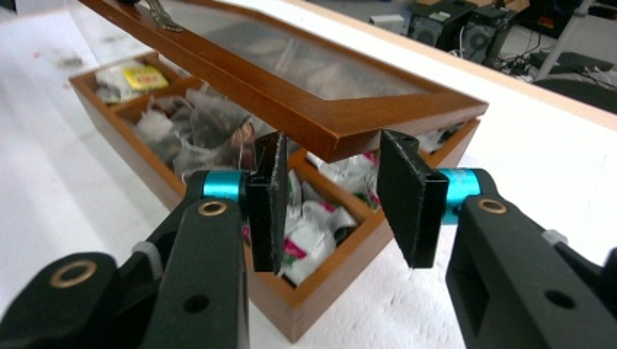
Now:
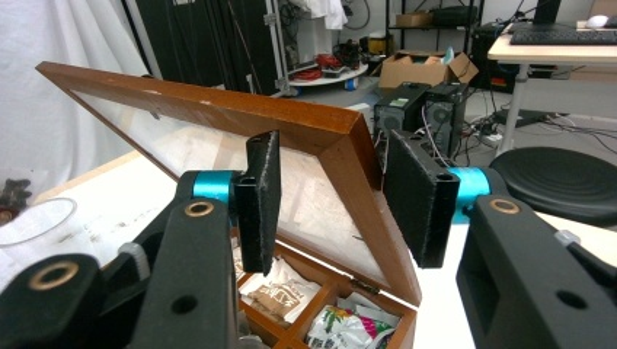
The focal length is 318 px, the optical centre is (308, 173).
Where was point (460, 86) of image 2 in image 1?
[508, 13]
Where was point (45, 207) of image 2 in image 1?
out of view
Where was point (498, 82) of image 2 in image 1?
[546, 22]
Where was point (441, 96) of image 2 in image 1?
[486, 19]
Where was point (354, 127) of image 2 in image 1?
on the gripper
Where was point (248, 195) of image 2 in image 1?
on the gripper
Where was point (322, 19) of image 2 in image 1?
out of view
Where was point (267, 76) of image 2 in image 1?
out of view
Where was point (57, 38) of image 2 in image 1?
out of view
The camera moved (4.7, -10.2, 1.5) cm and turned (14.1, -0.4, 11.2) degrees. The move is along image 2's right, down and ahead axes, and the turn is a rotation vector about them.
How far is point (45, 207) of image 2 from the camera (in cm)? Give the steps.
Match in image 1: out of view, so can't triangulate
Depth by eye ≈ 32.6 cm
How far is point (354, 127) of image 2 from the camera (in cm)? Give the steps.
Match in image 1: it moves with the camera, so can't triangulate
Depth by eye ≈ 9.9 cm
